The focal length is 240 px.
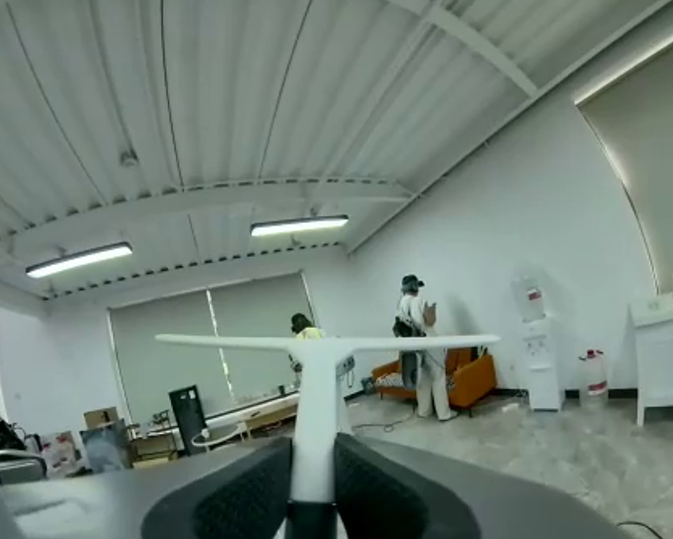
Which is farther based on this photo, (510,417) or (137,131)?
(510,417)

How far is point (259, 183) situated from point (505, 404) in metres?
3.691

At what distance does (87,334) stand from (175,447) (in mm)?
2432

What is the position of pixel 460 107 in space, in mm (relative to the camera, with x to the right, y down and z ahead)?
(1227, -1631, 2176)

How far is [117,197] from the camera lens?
1.811 metres

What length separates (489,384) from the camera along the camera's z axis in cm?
259.3

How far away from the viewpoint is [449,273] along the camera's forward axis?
326.4 centimetres

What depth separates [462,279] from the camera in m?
3.090

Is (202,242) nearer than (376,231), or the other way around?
(202,242)

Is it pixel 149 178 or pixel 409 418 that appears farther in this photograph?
pixel 409 418

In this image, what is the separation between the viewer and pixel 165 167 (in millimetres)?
1794

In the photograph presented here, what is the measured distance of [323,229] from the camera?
4271 mm

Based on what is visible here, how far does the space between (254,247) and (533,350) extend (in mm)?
4109

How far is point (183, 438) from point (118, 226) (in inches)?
109.67

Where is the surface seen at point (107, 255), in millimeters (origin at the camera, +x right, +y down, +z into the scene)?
(-2299, -245, 1914)

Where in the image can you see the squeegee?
(323,349)

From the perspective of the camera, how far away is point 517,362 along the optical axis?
7.976 ft

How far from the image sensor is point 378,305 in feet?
15.268
